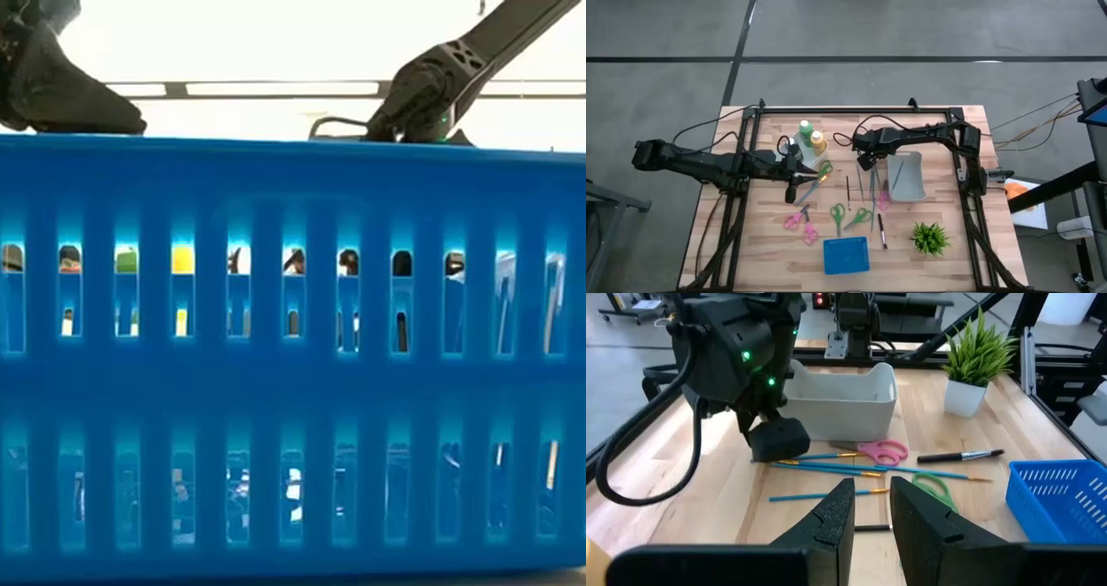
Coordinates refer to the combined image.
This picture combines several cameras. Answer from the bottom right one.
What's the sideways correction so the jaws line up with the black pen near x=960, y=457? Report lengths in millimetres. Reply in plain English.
Relative to the jaws, the side-to-side position of the black pen near x=960, y=457 is 158 millimetres to the right.
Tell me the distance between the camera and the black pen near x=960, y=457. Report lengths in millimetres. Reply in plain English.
The camera sees the black pen near x=960, y=457 at a depth of 398 millimetres.
